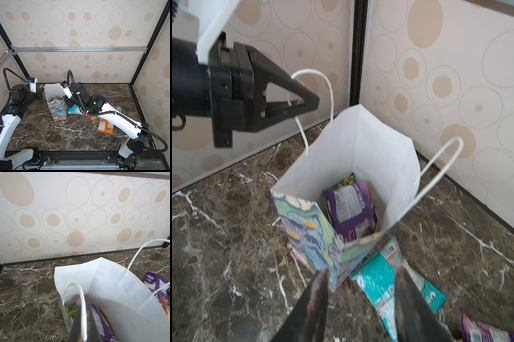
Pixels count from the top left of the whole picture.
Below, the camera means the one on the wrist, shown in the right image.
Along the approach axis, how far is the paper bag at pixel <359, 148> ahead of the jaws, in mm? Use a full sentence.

Counting only the direction the gripper points, the paper bag at pixel <359, 148> is ahead of the jaw tips by 314 mm.

